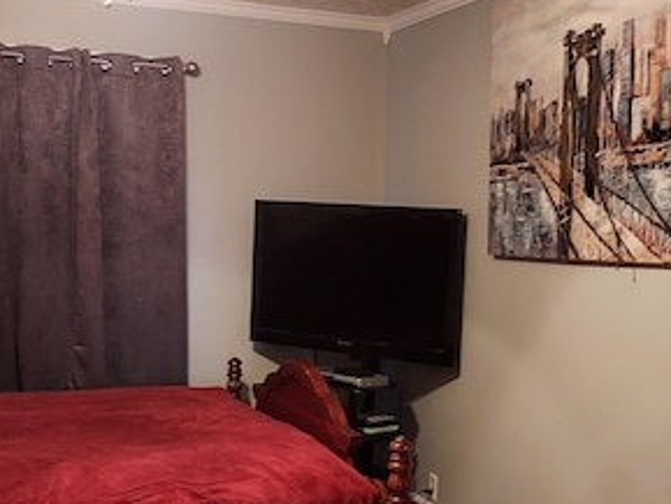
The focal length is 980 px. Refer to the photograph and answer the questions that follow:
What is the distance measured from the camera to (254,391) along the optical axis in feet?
15.5

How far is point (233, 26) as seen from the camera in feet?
16.0

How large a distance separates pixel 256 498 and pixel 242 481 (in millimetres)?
103

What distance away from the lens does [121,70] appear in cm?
461

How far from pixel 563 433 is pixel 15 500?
202cm

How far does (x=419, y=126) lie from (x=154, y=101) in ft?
4.13

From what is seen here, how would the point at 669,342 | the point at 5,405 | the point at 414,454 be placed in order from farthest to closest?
the point at 414,454
the point at 5,405
the point at 669,342

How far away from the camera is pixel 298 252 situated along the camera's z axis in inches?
186

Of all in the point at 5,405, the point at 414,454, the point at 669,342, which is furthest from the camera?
the point at 414,454

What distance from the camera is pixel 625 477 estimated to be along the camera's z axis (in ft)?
11.0

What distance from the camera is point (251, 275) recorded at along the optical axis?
16.2 ft

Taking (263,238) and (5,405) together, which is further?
(263,238)

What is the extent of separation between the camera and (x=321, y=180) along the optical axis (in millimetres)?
5095

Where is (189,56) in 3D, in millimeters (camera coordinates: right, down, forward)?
(-697, -919, 4813)

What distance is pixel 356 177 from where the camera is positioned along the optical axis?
5165 mm

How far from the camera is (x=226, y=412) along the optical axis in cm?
384

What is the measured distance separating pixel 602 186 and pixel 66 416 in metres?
2.16

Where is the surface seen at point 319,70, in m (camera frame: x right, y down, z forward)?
(-0.08, -0.90, 5.07)

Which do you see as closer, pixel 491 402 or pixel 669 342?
pixel 669 342

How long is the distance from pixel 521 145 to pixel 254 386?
5.90 ft

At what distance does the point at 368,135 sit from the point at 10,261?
190 centimetres

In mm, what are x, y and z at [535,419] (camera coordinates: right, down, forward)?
(798, 669, 3872)

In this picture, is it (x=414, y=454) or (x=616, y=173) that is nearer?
(x=616, y=173)
